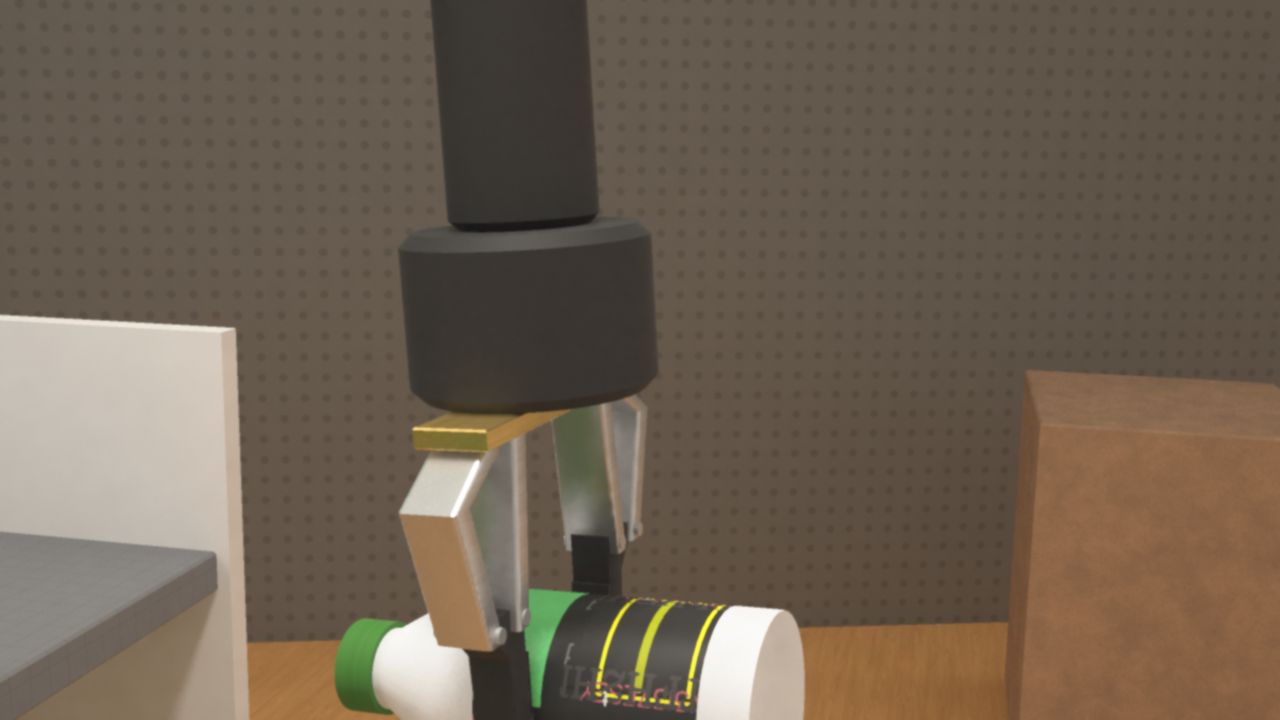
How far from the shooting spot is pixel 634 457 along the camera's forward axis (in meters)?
0.467

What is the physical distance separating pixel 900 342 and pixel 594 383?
8.942ft

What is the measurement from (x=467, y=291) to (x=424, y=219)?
2.547 meters

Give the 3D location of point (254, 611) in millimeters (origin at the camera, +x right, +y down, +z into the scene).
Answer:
(-832, 543, 2982)

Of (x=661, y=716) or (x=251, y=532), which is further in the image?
(x=251, y=532)

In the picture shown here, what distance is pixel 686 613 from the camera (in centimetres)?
40.5

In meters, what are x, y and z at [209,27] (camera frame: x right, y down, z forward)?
(-0.859, -0.664, 2.758)

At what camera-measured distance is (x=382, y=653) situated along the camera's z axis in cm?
44.2

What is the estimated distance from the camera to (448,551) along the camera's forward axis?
35.9 cm

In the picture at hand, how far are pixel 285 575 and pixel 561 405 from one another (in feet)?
8.976

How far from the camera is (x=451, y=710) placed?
1.350 feet

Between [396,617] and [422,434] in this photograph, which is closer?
[422,434]

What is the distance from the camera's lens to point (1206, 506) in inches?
88.37

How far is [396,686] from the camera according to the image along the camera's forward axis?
430 millimetres

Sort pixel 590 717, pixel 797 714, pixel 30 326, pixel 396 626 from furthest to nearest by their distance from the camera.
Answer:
pixel 30 326 > pixel 396 626 > pixel 797 714 > pixel 590 717

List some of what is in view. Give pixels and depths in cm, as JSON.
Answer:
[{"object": "bottle", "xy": [593, 663], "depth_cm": 39.8}]

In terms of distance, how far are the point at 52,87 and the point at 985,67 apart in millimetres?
1919

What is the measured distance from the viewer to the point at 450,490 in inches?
14.19
